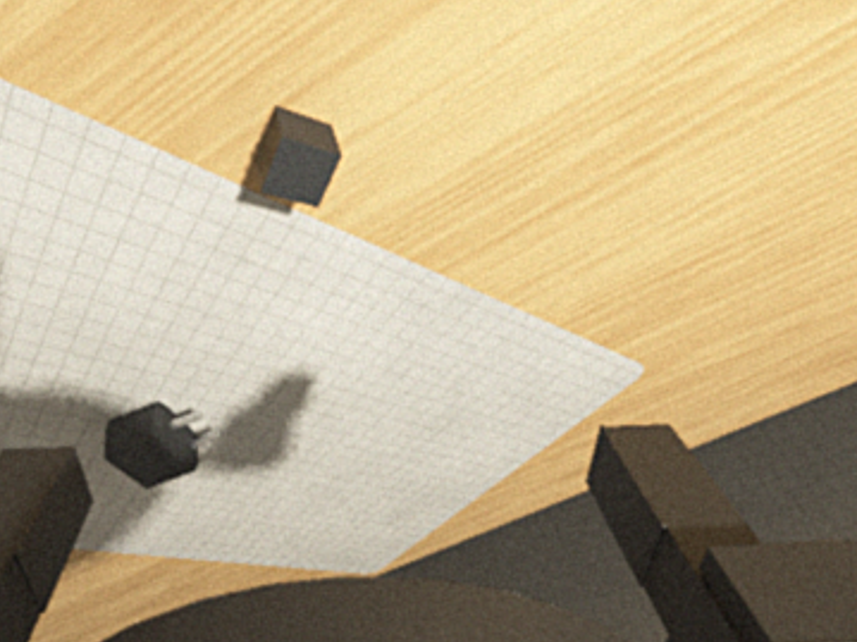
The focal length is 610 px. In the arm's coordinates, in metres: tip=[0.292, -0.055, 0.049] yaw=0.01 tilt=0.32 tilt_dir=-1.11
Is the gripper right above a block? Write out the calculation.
Block: at (297, 158)
Going straight down, the gripper lands at: (281, 175)
Error right in the picture ≈ 0.005 m
Error up in the picture ≈ 0.006 m
Picture right, in the arm's axes = (cos(yaw), sin(yaw)) = (cos(0.01), sin(0.01)) = (1.000, 0.010)
Picture up, in the arm's axes = (-sin(yaw), cos(yaw)) = (-0.010, 1.000)
Move = error right × picture right + error up × picture up = 0.005 × (1.000, 0.010) + 0.006 × (-0.010, 1.000) = (0.005, 0.006) m
Target = tip + move = (0.292, -0.055) + (0.005, 0.006) = (0.297, -0.049) m
Distance to move = √(0.005² + 0.006²) = 0.008 m
Lined up (within 0.02 m)? 0.008 < 0.02, so yes
